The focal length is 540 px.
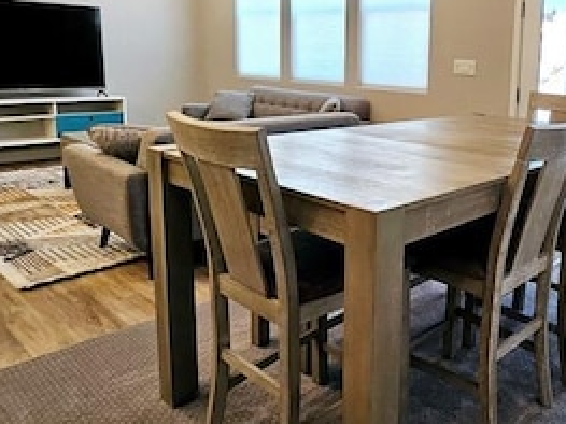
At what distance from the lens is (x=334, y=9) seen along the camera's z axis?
5269mm

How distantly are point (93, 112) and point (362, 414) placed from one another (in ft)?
18.8

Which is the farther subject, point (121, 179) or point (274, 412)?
point (121, 179)

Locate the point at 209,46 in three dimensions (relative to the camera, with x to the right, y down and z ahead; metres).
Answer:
(-0.83, -2.14, 7.14)

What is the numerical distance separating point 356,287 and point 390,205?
0.66 feet

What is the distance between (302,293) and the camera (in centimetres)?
160

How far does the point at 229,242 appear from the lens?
5.44 feet

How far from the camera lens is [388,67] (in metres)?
4.78

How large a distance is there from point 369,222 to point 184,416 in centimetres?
121

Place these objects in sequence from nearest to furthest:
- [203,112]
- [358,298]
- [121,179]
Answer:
[358,298]
[121,179]
[203,112]

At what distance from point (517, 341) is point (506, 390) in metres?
0.38

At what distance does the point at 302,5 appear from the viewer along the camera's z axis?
5.64 metres

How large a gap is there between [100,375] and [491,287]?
61.3 inches

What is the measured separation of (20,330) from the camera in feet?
9.38

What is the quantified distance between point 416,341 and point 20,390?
142cm

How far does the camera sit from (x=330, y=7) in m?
5.31

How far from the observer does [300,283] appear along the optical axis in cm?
165

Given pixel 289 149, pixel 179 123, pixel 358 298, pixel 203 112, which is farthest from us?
pixel 203 112

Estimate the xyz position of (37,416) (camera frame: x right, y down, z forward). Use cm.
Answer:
(-74, 64, 222)

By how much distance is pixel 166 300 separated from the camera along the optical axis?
80.9 inches

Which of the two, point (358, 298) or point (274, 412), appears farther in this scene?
point (274, 412)

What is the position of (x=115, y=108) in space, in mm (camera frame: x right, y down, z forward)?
(-1701, -1200, 6581)

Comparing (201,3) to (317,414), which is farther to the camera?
(201,3)
